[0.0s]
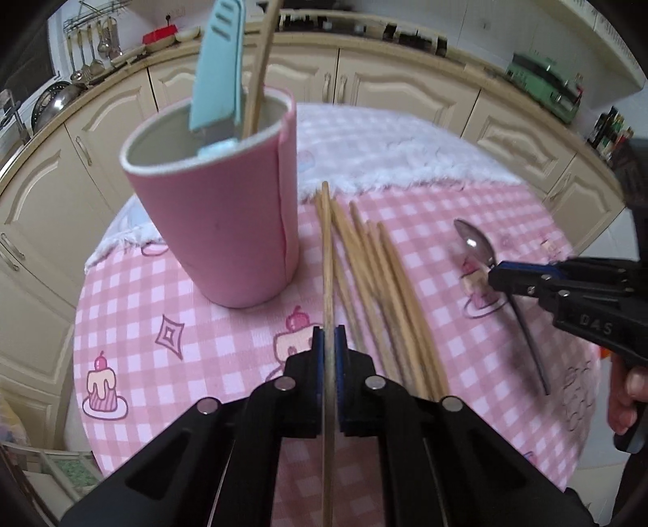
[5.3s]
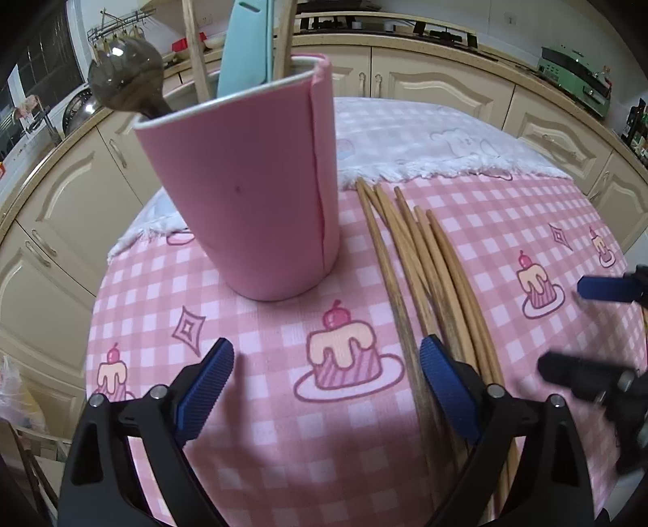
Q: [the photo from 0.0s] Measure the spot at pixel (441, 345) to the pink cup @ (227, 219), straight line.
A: Somewhere around 148 millimetres.
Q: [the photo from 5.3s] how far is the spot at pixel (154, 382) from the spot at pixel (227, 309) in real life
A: Just about 68 millimetres.
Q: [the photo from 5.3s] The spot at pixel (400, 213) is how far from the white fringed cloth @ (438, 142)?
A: About 124 millimetres apart.
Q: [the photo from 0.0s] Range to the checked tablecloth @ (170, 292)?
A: Roughly 153 millimetres.
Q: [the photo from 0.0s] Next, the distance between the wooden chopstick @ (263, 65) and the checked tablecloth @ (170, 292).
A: roughly 157 millimetres
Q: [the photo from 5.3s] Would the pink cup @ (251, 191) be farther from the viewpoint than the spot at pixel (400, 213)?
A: No.
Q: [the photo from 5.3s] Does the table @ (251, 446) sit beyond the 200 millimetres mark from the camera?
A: No.
